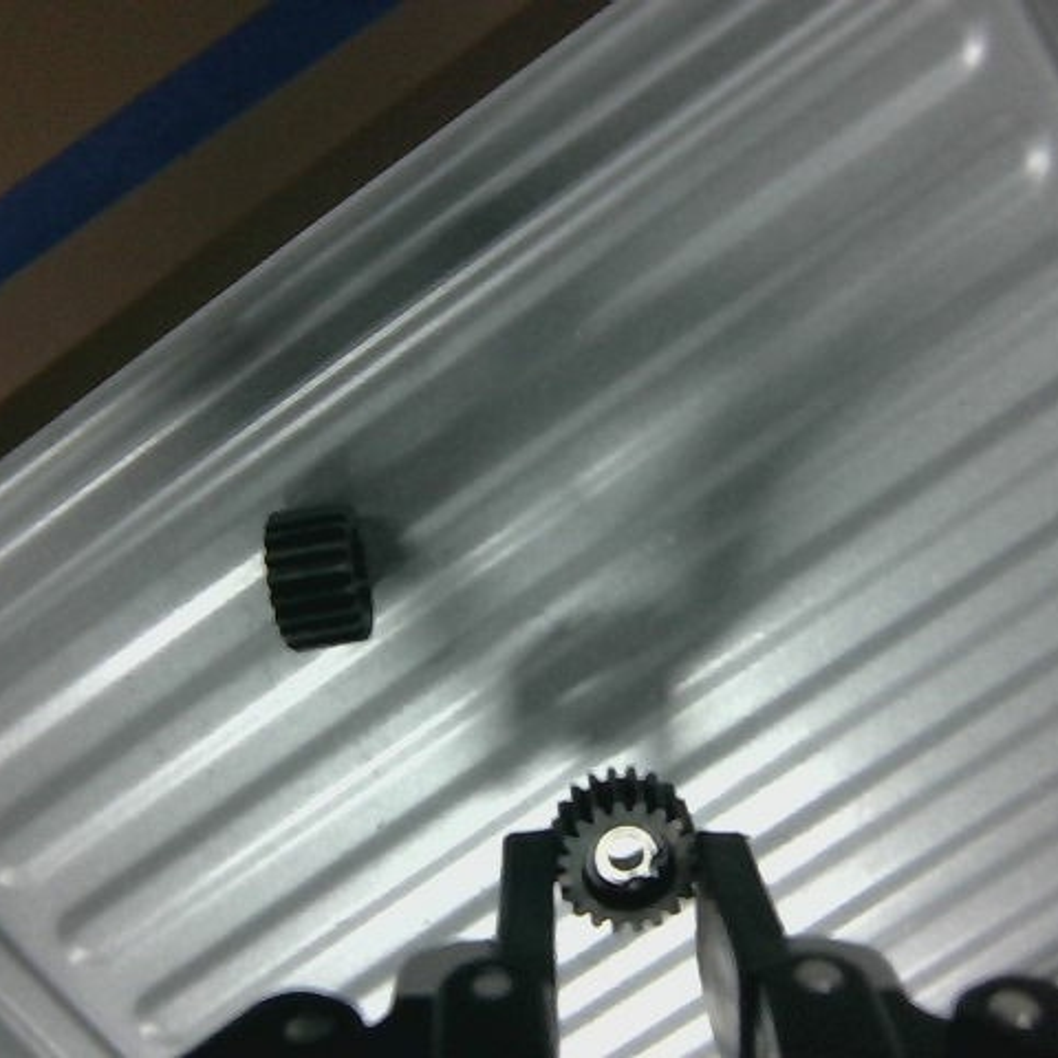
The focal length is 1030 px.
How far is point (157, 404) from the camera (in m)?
0.159
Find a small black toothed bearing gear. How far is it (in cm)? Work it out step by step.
Position in the image: (624, 827)
Edge pixels: (623, 774), (623, 924)
Apparent size = 924 - 774 = 150 px
True size: about 2.0 cm
Depth = focal length * true size / apparent size = 1030 * 2.0 / 150 = 13.7 cm
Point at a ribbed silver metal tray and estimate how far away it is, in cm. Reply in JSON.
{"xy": [772, 386], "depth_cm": 16.4}
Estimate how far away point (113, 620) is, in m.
0.167
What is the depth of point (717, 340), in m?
0.162
